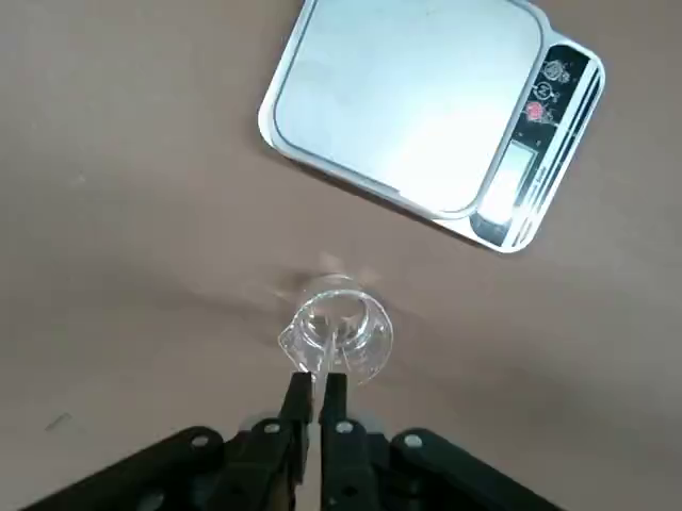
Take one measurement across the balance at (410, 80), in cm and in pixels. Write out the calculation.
Physical size ≈ 20.2 cm
Endpoints: (293, 27), (574, 155)
Size in pixels = √((574 − 293)² + (155 − 27)²) = 309 px
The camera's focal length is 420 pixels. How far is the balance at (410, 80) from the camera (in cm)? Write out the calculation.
Distance from the camera = focal length × physical size / size in pixels = 420 × 20.2 / 309 = 27.5 cm
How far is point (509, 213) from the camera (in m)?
0.28
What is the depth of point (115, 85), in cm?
27.0
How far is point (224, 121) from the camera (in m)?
0.28
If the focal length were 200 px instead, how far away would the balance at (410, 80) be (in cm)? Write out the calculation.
Distance from the camera = focal length × physical size / size in pixels = 200 × 20.2 / 309 = 13.1 cm
